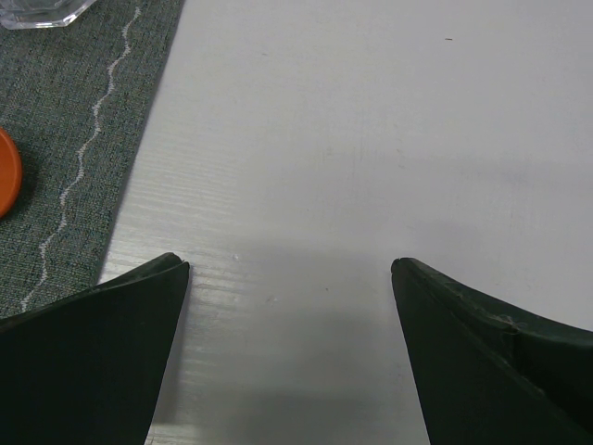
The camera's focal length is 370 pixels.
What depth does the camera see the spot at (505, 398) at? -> roughly 7.2 centimetres
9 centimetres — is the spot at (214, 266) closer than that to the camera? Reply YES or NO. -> NO
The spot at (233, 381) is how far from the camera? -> roughly 14.3 centimetres
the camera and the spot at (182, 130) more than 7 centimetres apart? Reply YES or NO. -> YES
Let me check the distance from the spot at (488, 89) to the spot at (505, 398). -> roughly 18.1 centimetres
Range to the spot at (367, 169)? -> roughly 17.7 centimetres
